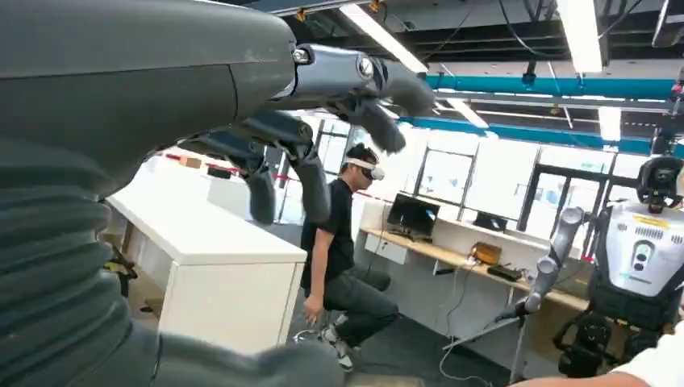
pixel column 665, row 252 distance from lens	133.9 cm
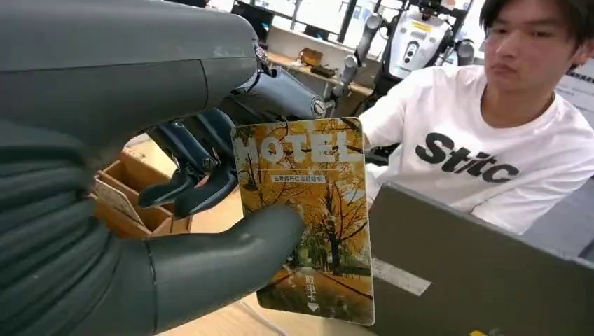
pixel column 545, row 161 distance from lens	61.1 cm
